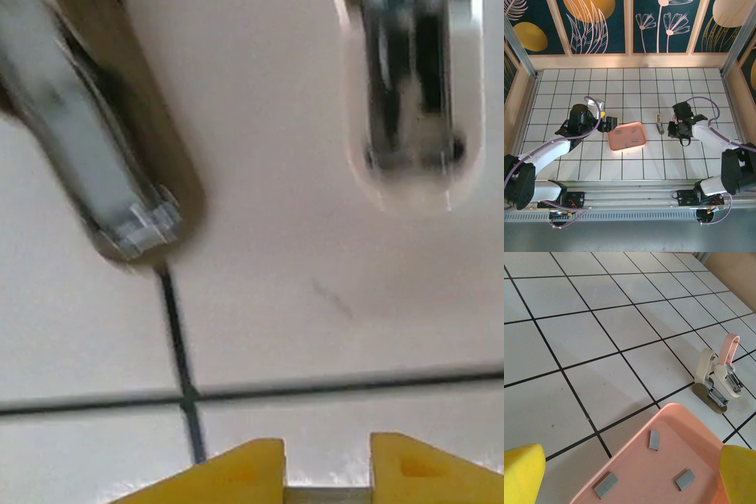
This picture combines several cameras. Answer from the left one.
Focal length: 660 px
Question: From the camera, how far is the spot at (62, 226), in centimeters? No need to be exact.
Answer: Approx. 16 centimeters

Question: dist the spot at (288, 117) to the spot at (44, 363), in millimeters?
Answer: Approx. 87 millimeters

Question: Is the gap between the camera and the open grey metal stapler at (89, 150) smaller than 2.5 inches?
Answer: No

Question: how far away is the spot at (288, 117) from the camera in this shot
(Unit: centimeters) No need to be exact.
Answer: Approx. 14 centimeters

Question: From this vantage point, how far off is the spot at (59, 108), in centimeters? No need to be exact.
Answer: Approx. 13 centimeters

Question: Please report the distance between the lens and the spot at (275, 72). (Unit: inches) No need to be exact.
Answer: Approx. 6 inches

